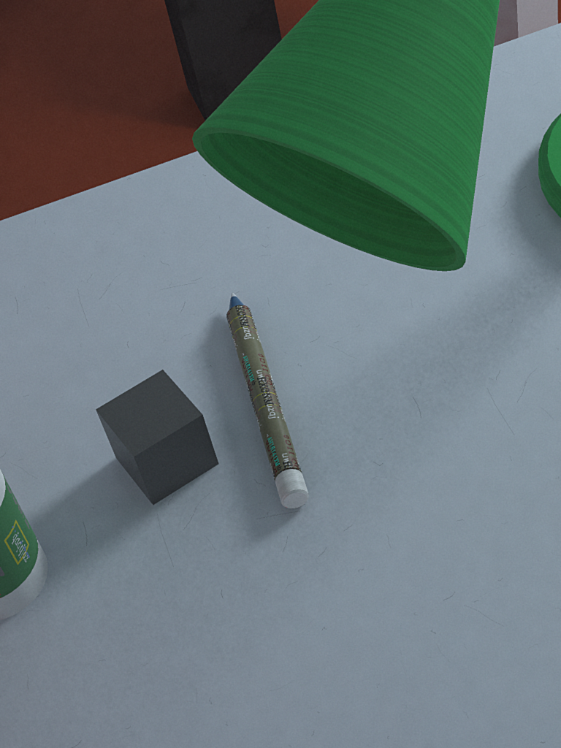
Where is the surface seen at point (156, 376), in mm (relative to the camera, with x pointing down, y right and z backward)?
(1, -58, -622)

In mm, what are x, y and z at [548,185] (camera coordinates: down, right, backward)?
(-99, 140, -697)

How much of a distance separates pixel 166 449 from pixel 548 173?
0.257 metres

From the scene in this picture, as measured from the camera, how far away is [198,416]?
23.69 inches

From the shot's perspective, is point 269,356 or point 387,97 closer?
point 387,97

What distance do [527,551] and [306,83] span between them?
0.261 m

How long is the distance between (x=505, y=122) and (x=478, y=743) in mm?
379

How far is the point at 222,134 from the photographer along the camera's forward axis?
1.412 feet

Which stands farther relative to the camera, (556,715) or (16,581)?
(16,581)

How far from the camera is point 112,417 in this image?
61.0 centimetres

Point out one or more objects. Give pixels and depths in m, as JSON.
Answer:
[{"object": "marker", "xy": [266, 406], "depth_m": 0.630}]

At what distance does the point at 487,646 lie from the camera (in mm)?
542

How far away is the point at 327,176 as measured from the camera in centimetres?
46.0

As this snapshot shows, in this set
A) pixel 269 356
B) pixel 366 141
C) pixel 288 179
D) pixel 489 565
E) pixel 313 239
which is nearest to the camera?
pixel 366 141

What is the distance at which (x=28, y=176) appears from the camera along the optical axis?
92.19 inches

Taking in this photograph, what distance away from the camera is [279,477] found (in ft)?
1.978

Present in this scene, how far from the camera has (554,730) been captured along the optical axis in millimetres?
514

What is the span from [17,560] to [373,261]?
9.80 inches
